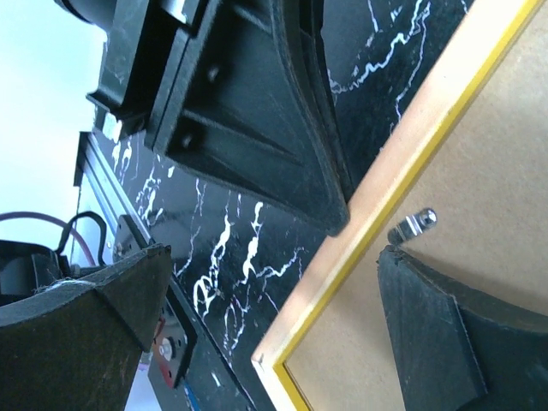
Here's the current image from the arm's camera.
side offset the brown backing board at column 536, row 187	Right: 8.4 cm
depth reading for the brown backing board at column 536, row 187	11.4 cm
